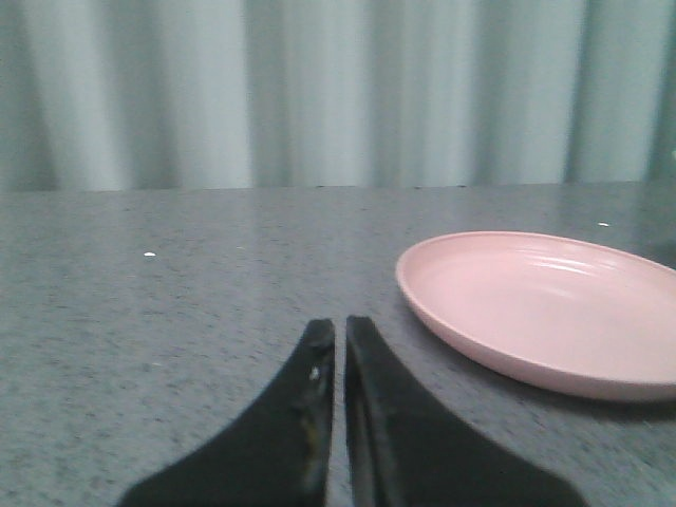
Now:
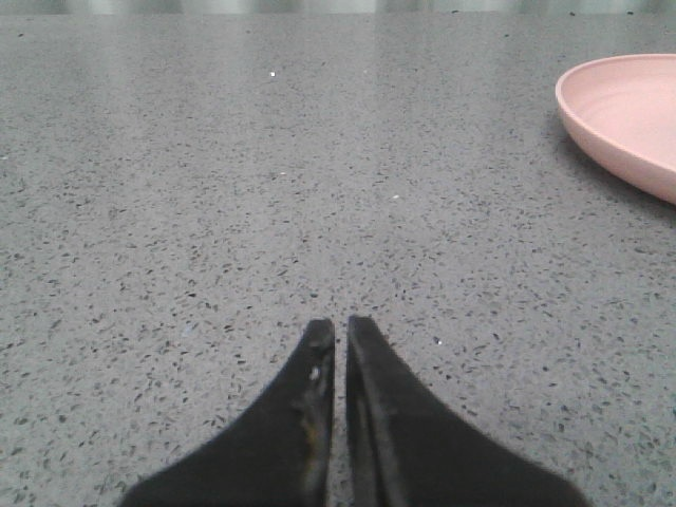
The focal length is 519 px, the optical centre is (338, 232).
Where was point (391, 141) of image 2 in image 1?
[261, 318]
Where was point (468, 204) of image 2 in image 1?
hidden
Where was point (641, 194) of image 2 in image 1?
[472, 359]
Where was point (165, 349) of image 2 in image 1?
out of view
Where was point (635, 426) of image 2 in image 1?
out of view
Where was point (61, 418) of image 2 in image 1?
out of view
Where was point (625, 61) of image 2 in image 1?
[453, 239]
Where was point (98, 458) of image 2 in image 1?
out of view
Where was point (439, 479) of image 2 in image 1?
on the gripper
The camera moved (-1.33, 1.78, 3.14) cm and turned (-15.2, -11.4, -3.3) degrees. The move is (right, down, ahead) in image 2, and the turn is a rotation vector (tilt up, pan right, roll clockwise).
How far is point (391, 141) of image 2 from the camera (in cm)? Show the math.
Same point in image 1: (261, 318)
Lens distortion: small
With the camera's turn undone = (261, 318) rotated by (15.2, 11.4, 3.3) degrees = (365, 177)
Disparity in y = 177 - 141 = 36 px
Pixels from centre = 177 - 232 = -55 px
Depth = (focal length * move down - pixels from centre * move ahead) / disparity = (519 * 1.78 - (-55) * 3.14) / 36 = (923.82 - (-172.7)) / 36 = 1096.52 / 36 = 30.5 cm
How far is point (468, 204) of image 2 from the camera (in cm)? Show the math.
Same point in image 1: hidden, so can't triangulate
Depth ~ 24.7 cm
